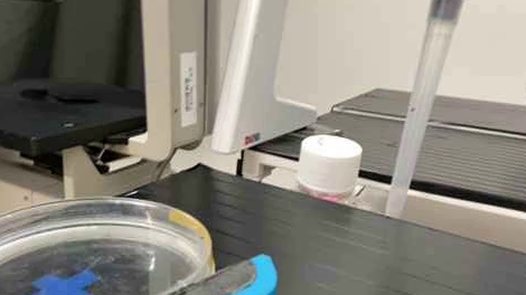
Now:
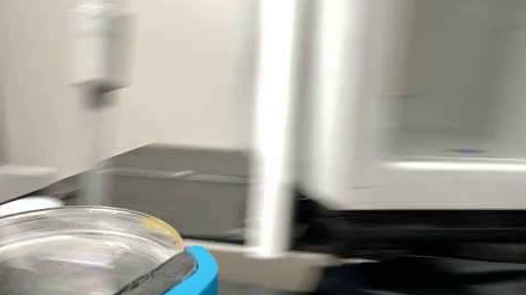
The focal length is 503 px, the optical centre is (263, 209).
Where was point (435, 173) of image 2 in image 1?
out of view
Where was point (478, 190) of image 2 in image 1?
out of view
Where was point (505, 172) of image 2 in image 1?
out of view
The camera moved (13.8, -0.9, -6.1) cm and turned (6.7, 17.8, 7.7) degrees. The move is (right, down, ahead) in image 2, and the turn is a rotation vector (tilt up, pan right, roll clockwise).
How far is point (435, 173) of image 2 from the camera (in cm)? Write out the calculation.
In image 1: out of view, so can't triangulate
Depth: about 39.7 cm
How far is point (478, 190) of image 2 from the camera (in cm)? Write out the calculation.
In image 1: out of view, so can't triangulate
Depth: about 40.9 cm
